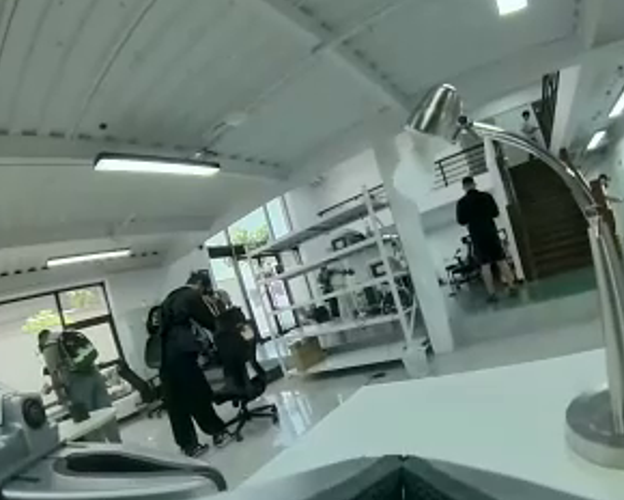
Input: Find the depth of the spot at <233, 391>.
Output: 298.3 cm.
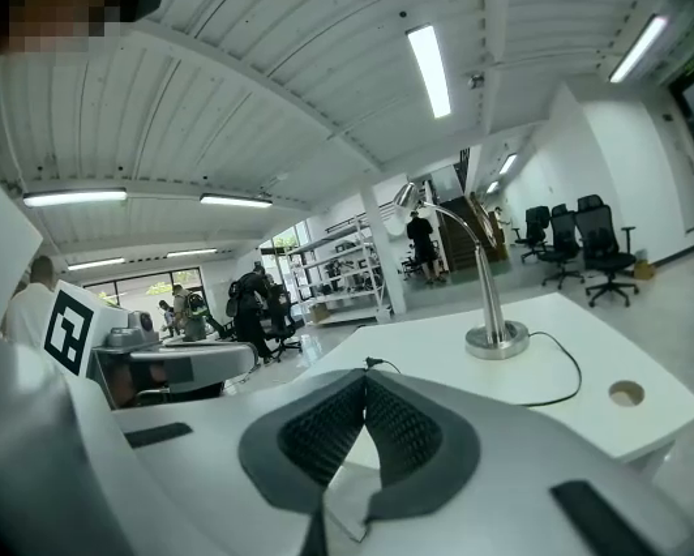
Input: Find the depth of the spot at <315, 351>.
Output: 303.2 cm.
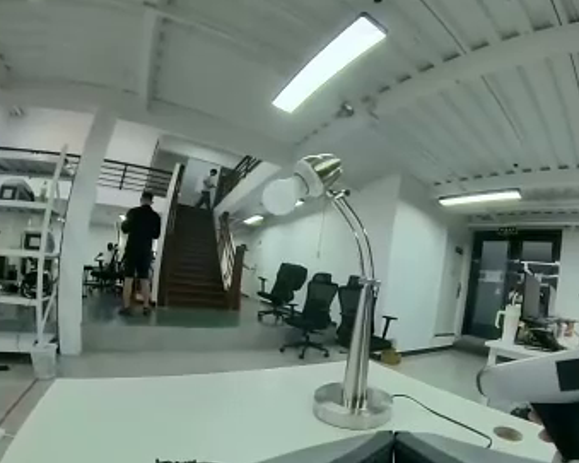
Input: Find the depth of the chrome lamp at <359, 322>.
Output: 42.3 cm.
